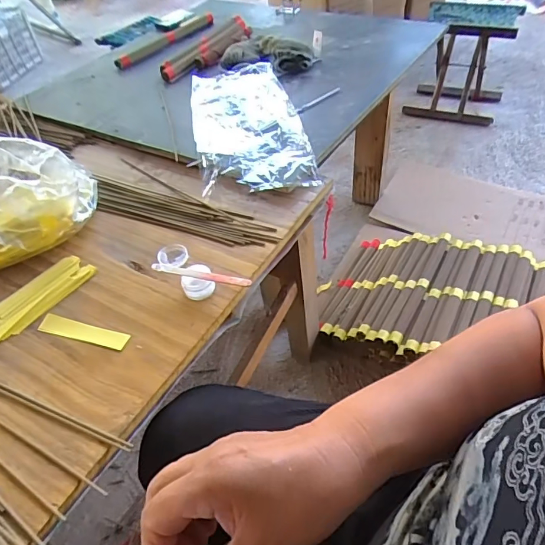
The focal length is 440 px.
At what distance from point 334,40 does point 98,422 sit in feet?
2.97

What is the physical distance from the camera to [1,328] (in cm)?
50.0

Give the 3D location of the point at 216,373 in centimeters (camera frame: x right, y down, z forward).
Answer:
(-12.1, 21.7, 93.8)

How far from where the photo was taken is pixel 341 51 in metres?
0.94

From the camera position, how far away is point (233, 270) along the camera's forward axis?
53.8 centimetres

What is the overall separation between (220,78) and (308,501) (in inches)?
31.60

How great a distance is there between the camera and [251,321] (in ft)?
3.31

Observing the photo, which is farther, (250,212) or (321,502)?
(250,212)

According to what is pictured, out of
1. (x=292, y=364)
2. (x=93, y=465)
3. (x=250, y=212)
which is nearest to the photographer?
(x=93, y=465)

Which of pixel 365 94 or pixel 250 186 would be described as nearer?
pixel 250 186

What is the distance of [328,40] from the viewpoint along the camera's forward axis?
0.97 m

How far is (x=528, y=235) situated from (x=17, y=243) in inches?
43.04

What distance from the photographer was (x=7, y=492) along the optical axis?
1.220ft

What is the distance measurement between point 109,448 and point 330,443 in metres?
0.25

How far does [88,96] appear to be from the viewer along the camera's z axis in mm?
907

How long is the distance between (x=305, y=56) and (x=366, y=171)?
0.40 meters

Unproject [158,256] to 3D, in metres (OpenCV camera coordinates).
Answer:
(-0.143, -0.020, 0.550)

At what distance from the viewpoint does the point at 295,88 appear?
81.2cm

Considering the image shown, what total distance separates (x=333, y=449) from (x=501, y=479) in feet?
0.25

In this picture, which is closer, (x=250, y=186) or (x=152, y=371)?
(x=152, y=371)

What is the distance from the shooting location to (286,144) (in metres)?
0.67

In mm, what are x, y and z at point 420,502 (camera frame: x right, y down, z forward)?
(106, 166, 315)

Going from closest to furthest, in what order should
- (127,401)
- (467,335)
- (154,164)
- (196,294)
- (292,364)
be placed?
(467,335)
(127,401)
(196,294)
(154,164)
(292,364)
